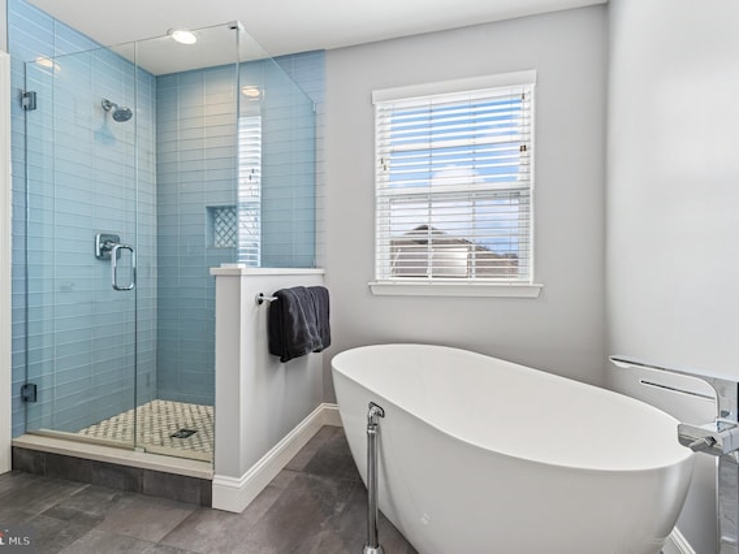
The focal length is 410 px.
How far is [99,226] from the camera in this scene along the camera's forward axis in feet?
7.53

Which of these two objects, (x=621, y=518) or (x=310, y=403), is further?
(x=310, y=403)

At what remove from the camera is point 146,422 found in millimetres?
2110

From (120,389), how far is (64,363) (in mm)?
417

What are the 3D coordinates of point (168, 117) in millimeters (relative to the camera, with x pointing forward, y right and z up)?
(2159, -1068, 846)

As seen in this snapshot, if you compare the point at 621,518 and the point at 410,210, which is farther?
the point at 410,210

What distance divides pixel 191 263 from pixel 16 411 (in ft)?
4.27

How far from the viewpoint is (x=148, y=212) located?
7.17 ft

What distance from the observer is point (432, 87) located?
8.57ft

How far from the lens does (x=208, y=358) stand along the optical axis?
6.36 feet

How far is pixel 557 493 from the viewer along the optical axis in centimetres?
104

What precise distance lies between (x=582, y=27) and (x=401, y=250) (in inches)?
64.8

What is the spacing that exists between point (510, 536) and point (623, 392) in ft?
4.30

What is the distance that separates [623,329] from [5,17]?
360 centimetres

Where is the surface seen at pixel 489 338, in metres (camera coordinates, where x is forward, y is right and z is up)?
(2.55, 0.74, -0.38)

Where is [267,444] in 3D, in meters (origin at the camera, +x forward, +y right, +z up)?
(2.07, -0.52, -0.85)

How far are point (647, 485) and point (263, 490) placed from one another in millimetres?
1611

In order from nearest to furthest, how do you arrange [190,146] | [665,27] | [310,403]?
[665,27], [190,146], [310,403]

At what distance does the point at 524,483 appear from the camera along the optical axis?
42.3 inches

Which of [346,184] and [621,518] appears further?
[346,184]

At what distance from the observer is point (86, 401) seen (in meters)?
2.28

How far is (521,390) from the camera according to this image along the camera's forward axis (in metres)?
2.04

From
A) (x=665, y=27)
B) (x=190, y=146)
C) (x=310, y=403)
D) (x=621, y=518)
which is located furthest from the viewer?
(x=310, y=403)
